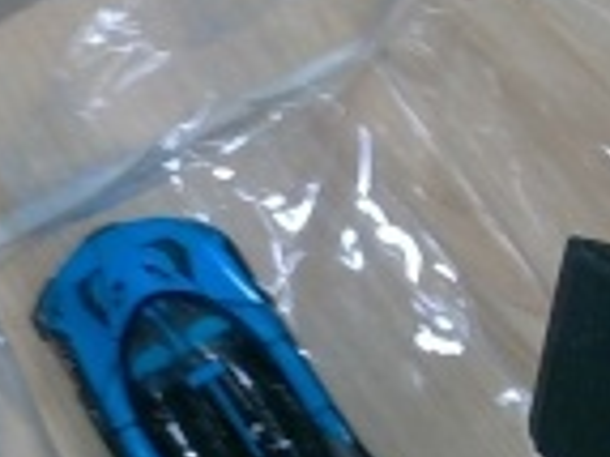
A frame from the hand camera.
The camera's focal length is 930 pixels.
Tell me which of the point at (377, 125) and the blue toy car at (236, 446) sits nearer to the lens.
blue toy car at (236, 446)

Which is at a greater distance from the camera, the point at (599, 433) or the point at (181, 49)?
point at (181, 49)

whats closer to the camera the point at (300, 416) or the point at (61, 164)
point at (300, 416)

